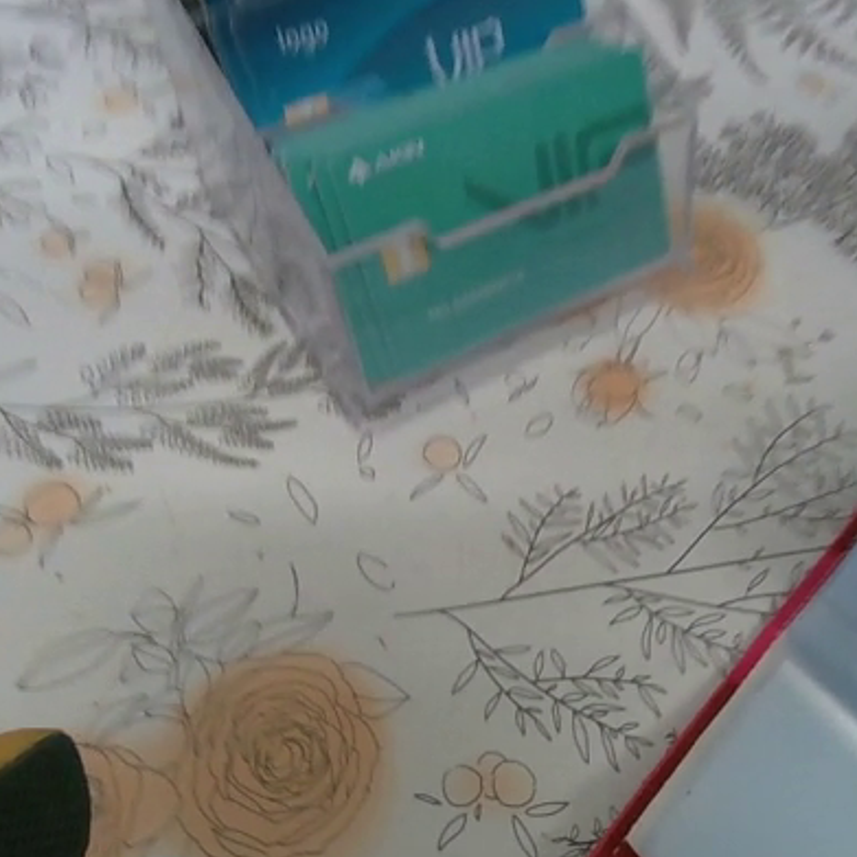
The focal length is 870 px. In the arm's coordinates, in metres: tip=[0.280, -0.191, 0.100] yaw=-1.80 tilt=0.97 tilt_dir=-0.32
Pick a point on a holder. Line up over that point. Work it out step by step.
Holder: pixel (250, 196)
Where the gripper would land: (455, 846)
Error right in the image ≈ -0.053 m
Error up in the image ≈ 0.138 m
Image right, in the arm's axes = (cos(yaw), sin(yaw)) = (cos(-1.80), sin(-1.80)) = (-0.227, -0.974)
Image up, in the arm's axes = (-sin(yaw), cos(yaw)) = (0.974, -0.227)
Move = error right × image right + error up × image up = -0.053 × (-0.227, -0.974) + 0.138 × (0.974, -0.227) = (0.146, 0.020) m
New position = tip + move = (0.280, -0.191) + (0.146, 0.020) = (0.426, -0.171) m
Length of the move = √(0.146² + 0.020²) = 0.147 m
Lined up already (within 0.02 m)? 0.147 ≥ 0.02, so no
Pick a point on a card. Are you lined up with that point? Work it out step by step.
Card: pixel (334, 29)
Where the gripper would land: (455, 846)
Error right in the image ≈ -0.034 m
Error up in the image ≈ 0.162 m
Image right, in the arm's axes = (cos(yaw), sin(yaw)) = (cos(-1.80), sin(-1.80)) = (-0.227, -0.974)
Image up, in the arm's axes = (-sin(yaw), cos(yaw)) = (0.974, -0.227)
Move = error right × image right + error up × image up = -0.034 × (-0.227, -0.974) + 0.162 × (0.974, -0.227) = (0.166, -0.004) m
New position = tip + move = (0.280, -0.191) + (0.166, -0.004) = (0.446, -0.195) m
Length of the move = √(0.166² + (-0.004)²) = 0.166 m
Lined up (within 0.02 m)? 0.166 ≥ 0.02, so no
